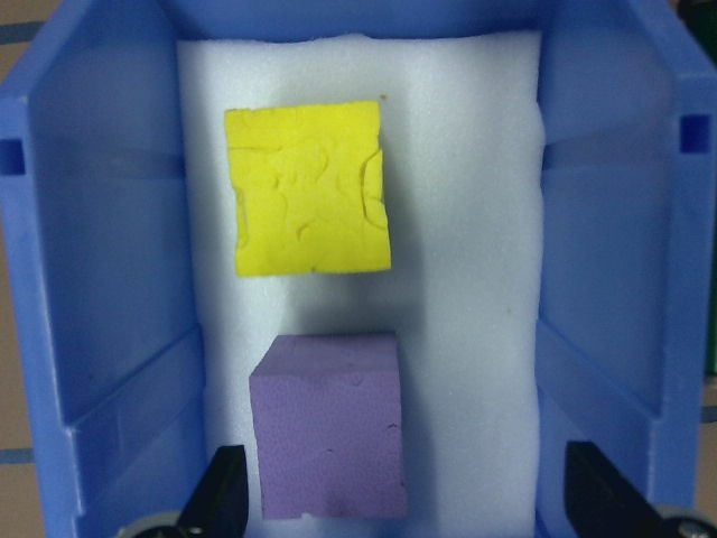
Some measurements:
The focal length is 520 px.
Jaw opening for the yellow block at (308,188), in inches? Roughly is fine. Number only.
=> 2
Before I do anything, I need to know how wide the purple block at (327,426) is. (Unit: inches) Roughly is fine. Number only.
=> 2
